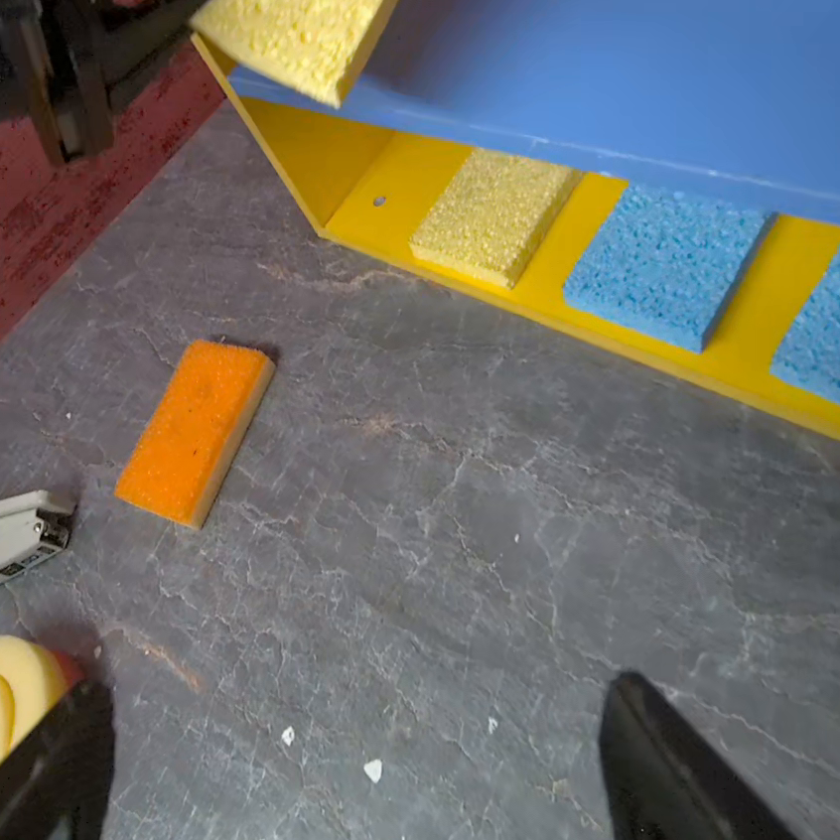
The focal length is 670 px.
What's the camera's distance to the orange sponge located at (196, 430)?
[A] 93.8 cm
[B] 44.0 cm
[B]
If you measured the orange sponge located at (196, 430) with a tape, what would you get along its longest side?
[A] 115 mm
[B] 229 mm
[A]
